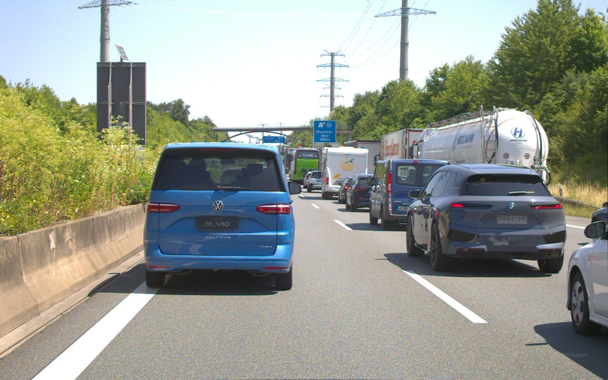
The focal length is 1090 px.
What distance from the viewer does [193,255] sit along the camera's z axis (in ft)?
42.8

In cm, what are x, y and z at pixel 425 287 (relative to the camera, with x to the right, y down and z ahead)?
(166, 135, 1456)

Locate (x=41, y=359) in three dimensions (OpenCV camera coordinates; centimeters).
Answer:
(-206, 137, 859)

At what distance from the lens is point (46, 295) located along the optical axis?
39.3 feet

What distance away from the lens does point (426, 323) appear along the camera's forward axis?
11032 millimetres

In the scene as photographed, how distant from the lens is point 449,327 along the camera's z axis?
10.7 metres

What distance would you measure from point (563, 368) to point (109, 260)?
9113mm

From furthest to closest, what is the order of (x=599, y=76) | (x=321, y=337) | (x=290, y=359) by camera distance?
(x=599, y=76) → (x=321, y=337) → (x=290, y=359)

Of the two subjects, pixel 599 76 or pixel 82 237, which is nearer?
pixel 82 237

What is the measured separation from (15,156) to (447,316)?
4895 mm

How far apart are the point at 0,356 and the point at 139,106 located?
18954mm

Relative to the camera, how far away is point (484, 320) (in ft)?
37.1

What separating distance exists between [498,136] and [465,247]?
20423 mm

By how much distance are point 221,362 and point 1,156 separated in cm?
378

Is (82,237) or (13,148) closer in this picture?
(13,148)

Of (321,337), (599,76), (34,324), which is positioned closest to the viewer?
(321,337)

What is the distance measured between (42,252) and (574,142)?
6333cm

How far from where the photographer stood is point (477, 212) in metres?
15.9

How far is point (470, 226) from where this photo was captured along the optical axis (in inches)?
630

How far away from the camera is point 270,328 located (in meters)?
10.6

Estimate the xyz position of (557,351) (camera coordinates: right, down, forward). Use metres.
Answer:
(2.20, 1.42, 9.35)

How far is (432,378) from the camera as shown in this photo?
8012mm

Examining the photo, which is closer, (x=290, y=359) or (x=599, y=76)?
(x=290, y=359)
